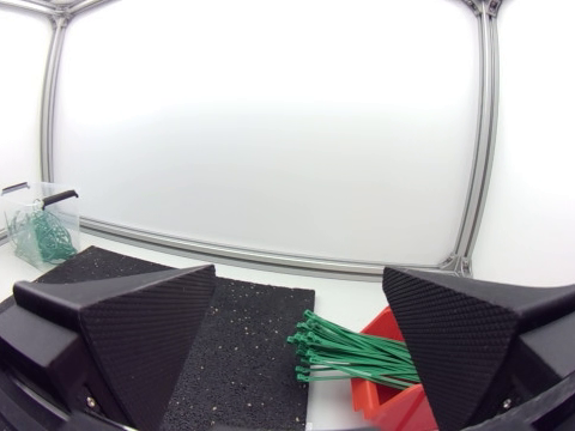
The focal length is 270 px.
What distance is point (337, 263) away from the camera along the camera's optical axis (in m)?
0.63

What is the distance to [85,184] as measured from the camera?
711mm

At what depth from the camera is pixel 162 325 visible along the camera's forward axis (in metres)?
0.07

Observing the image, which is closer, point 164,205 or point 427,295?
point 427,295

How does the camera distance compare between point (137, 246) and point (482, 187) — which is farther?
point (137, 246)

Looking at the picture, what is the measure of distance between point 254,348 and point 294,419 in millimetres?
137

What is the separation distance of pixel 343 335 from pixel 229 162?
47.2 cm

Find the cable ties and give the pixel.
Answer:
[344,352]

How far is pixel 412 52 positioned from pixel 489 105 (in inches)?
8.79

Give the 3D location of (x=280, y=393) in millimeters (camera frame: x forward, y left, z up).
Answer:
(298, 12, -230)

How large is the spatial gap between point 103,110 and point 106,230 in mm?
358

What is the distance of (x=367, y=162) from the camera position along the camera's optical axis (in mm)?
592

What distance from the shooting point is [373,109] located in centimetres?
55.6

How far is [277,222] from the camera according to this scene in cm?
65.8

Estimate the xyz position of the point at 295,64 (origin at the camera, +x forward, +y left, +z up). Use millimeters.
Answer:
(548, -14, 341)

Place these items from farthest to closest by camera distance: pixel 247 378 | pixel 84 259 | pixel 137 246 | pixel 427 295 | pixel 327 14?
pixel 137 246 → pixel 84 259 → pixel 327 14 → pixel 247 378 → pixel 427 295

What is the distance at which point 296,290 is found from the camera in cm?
54.8

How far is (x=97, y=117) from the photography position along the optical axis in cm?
64.2
